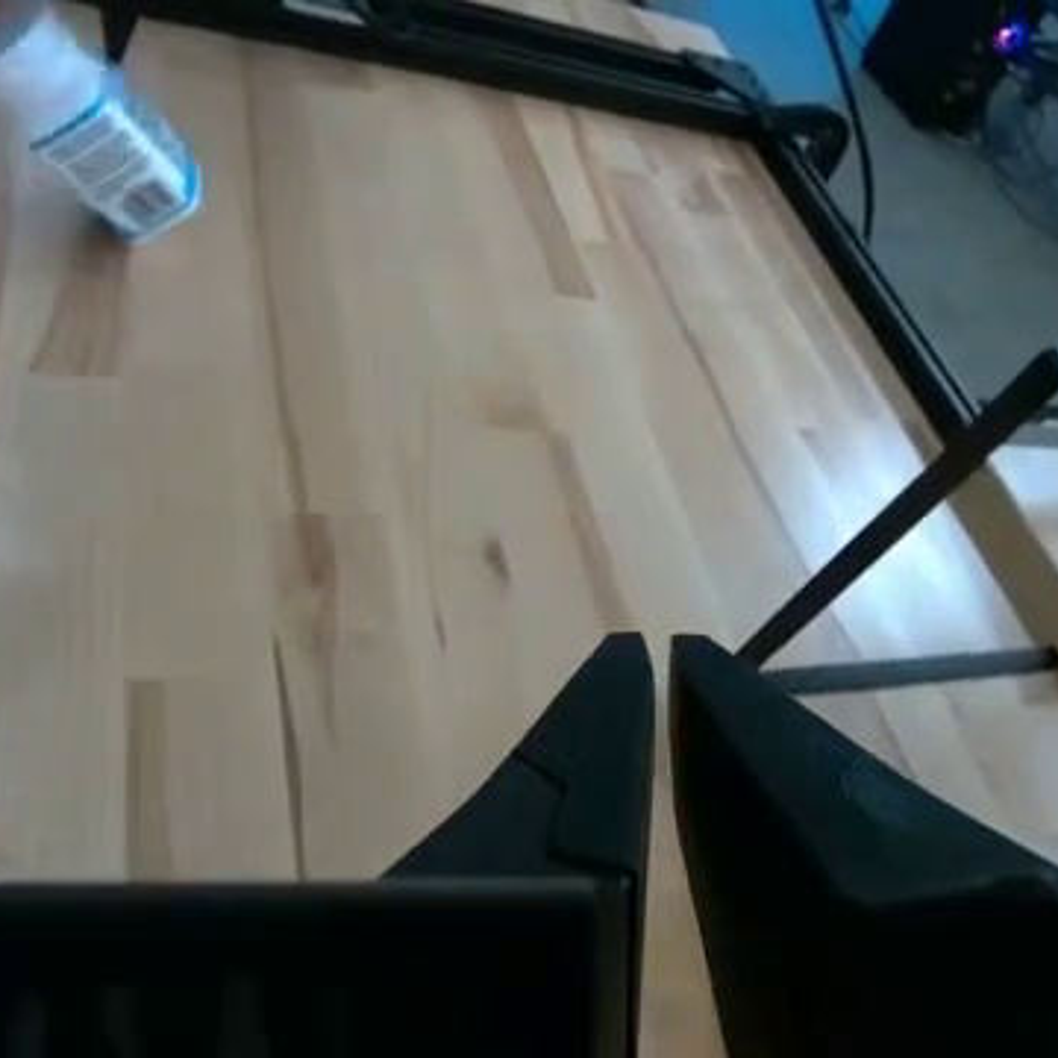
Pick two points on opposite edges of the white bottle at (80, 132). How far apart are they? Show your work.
Actual size ≈ 4.0 cm
Opposite edges: (51, 163), (125, 88)
Size in the image = √((125 − 51)² + (163 − 88)²) = 105 px
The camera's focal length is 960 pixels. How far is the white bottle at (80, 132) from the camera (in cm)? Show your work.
Depth = focal length × actual size / size in the image = 960 × 4.0 / 105 = 36.6 cm
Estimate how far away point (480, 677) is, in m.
0.329
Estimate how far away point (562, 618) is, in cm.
35.7
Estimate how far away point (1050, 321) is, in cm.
265.7
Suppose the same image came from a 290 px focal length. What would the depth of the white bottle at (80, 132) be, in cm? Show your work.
Depth = focal length × actual size / size in the image = 290 × 4.0 / 105 = 11.0 cm
